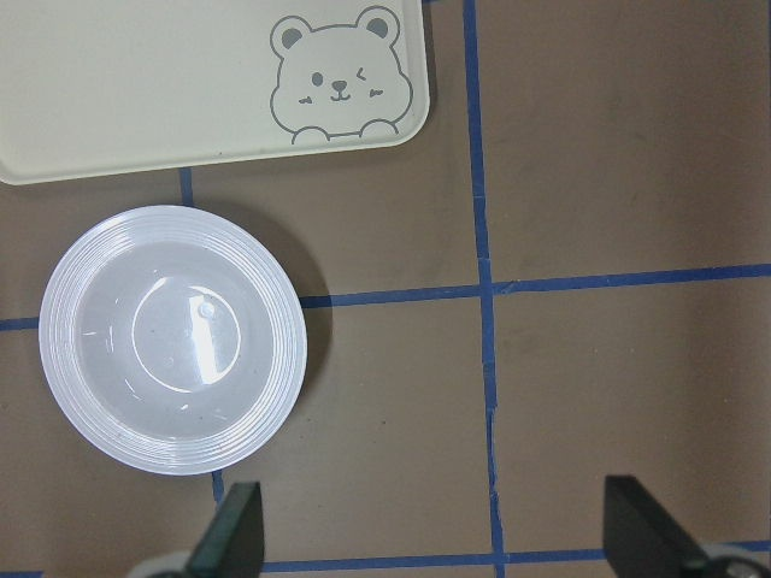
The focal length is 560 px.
### State whether the round plate located at [175, 348] appears to the left or right of the gripper in the photo.
Left.

### From the camera's view, is my hand to the right of the tray located at [140, 84]? Reply YES or NO.
YES.

### Up or down: which image direction moves the gripper away from the tray located at [140, 84]?
Down.

### To reach the tray located at [140, 84], which vertical direction in the picture must the round plate located at [175, 348] travel?
Up.

